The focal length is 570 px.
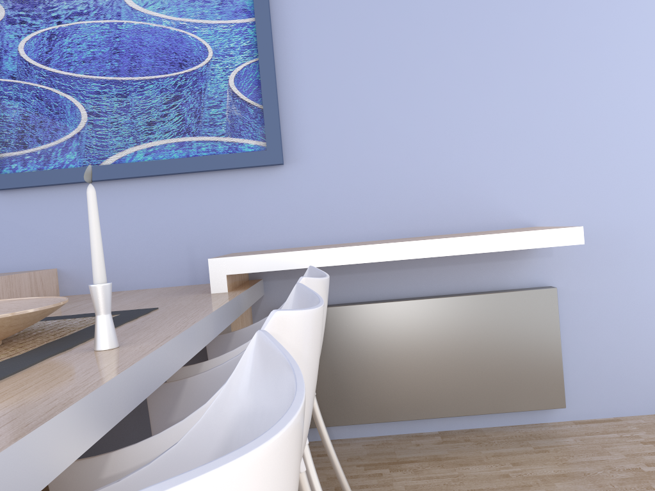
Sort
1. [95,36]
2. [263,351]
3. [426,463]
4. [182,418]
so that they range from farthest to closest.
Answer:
[95,36], [426,463], [182,418], [263,351]

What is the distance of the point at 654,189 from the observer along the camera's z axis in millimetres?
2390

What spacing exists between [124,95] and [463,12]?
1456mm

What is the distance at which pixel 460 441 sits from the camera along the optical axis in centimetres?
231

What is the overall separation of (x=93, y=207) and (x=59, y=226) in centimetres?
156

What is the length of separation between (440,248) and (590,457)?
948mm

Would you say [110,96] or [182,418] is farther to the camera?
[110,96]

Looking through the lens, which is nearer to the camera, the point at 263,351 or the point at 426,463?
the point at 263,351

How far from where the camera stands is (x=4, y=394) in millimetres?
780

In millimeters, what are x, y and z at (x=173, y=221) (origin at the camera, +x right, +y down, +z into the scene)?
(-659, -104, 2435)

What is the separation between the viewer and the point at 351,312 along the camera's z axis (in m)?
2.35

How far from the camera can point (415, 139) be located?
94.6 inches

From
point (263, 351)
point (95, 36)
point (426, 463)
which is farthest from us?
point (95, 36)

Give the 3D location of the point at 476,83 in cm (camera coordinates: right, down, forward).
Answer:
(63, -68, 239)

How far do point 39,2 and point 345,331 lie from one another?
1.86 meters

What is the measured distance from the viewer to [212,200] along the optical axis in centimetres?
243

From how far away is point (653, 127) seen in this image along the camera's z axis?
238 centimetres

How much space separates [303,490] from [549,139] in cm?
179

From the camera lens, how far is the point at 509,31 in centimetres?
238

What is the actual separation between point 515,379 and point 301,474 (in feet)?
4.45

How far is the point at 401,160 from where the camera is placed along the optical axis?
2408mm

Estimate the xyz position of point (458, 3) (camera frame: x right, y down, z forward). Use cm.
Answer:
(55, -101, 238)

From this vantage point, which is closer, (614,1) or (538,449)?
(538,449)
